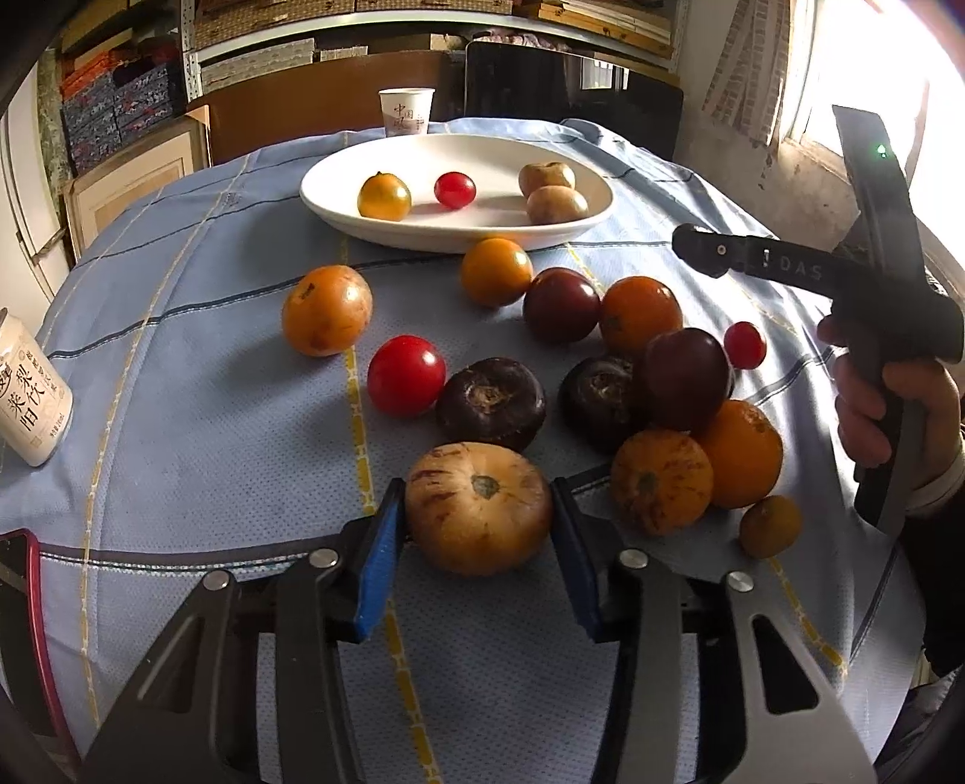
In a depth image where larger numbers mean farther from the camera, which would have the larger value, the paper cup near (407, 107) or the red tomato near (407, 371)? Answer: The paper cup.
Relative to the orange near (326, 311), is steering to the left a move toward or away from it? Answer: Toward.
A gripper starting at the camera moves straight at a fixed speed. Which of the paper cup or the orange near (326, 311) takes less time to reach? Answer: The orange.
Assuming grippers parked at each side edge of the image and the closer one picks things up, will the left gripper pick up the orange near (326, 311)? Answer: Yes.
